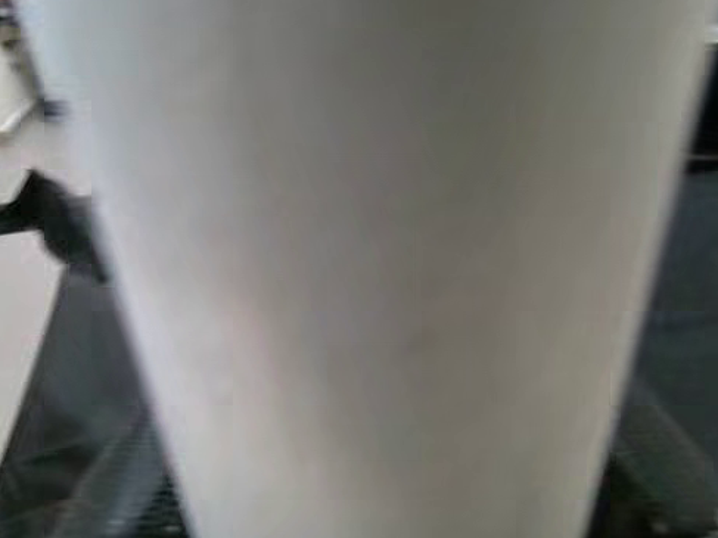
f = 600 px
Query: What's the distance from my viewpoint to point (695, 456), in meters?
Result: Approx. 0.066m.
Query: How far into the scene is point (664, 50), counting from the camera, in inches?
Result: Approx. 1.8in.
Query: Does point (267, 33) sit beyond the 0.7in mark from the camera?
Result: Yes.
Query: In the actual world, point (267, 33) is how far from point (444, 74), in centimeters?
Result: Approx. 1.3cm.
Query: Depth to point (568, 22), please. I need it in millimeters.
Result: Approx. 41mm.
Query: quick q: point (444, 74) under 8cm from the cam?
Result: Yes.
